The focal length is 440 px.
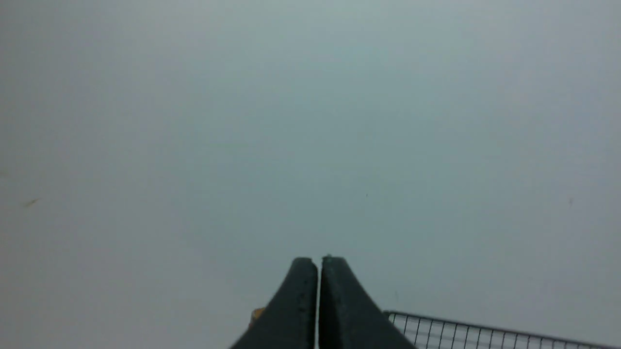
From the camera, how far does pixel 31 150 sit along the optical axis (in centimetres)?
54.5

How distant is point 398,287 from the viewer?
57.2 cm

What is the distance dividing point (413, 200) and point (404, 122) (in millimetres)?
101

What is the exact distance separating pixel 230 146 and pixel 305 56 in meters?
0.148

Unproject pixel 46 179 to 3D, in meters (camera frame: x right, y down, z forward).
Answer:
(-0.331, -0.001, 0.548)

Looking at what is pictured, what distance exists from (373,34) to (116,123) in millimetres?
341

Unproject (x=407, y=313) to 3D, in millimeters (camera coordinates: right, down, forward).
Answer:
(125, 175, 575)

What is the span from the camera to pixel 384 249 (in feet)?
1.865

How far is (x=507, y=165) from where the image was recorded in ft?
1.863

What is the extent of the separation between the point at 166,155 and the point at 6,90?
0.209 meters

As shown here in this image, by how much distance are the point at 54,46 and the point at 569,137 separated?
65.9cm

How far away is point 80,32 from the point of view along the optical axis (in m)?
0.540

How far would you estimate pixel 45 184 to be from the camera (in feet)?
1.800

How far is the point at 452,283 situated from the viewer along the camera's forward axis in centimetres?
57.4

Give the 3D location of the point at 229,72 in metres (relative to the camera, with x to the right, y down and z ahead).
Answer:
(-0.104, -0.135, 0.550)

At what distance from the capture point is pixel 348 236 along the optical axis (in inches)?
22.28

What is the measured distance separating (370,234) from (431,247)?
81 millimetres

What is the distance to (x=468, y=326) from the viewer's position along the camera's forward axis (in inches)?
22.74
